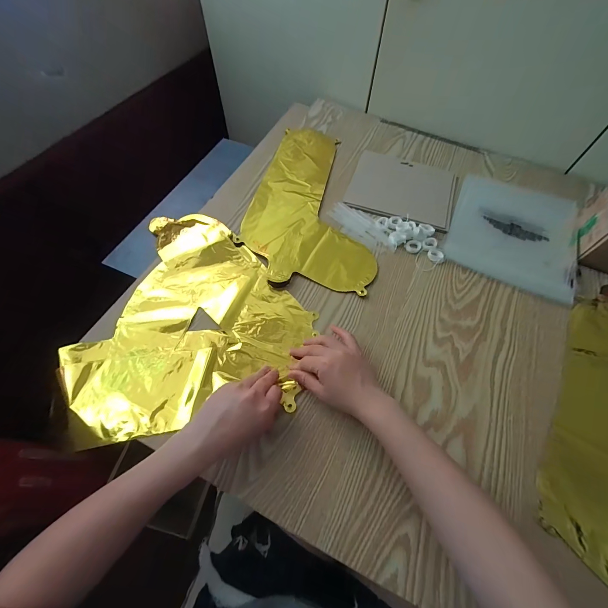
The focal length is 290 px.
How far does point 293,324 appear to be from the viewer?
0.443 meters

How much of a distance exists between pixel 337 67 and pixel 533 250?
0.803 m

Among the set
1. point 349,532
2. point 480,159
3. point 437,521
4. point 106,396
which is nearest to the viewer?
point 437,521

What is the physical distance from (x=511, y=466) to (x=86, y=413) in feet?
1.734

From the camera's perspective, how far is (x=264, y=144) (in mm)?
656

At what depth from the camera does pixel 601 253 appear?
49.5 cm

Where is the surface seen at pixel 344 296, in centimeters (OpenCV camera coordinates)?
(6.5, -1.2, 47.1)

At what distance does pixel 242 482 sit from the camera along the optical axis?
0.341 metres

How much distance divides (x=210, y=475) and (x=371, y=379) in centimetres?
22.0

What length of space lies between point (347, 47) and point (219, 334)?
95.0 centimetres

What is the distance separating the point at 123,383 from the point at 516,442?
1.696ft

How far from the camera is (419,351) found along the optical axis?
43.1 cm

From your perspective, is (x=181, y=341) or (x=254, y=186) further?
(x=254, y=186)

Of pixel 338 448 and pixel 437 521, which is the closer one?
pixel 437 521

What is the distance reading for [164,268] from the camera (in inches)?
19.18

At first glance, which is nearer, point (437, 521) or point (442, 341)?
point (437, 521)

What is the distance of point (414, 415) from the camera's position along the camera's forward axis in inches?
15.00

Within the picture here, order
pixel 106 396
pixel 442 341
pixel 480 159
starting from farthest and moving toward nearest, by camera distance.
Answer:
1. pixel 480 159
2. pixel 442 341
3. pixel 106 396

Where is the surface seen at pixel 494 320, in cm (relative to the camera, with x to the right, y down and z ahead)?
(29.8, 2.6, 46.0)

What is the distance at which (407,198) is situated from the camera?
1.920 ft

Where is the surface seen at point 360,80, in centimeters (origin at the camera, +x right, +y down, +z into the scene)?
(17.6, -69.2, 91.2)

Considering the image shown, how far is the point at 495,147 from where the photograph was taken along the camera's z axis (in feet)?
2.293

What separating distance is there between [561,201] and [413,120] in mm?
370
